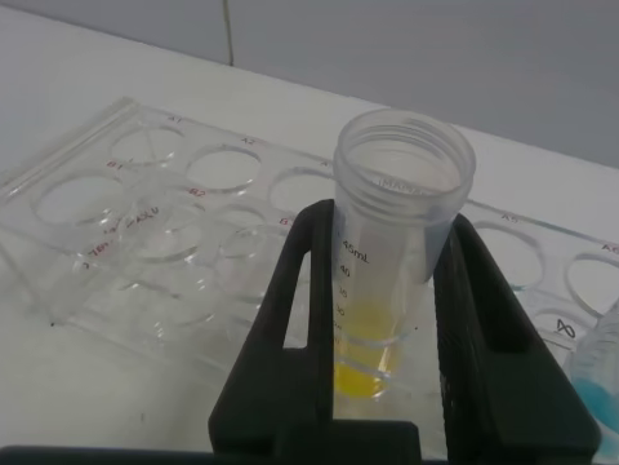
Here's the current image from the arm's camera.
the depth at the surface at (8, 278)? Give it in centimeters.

Looks like 21.9 cm.

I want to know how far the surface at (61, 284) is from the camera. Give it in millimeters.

216 mm or so.

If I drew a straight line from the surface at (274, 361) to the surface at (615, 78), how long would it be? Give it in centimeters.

Approximately 29.9 cm.

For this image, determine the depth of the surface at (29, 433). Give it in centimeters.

Maybe 16.9 cm.

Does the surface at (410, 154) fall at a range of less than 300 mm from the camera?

Yes

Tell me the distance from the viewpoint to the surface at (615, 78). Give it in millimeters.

256 mm.

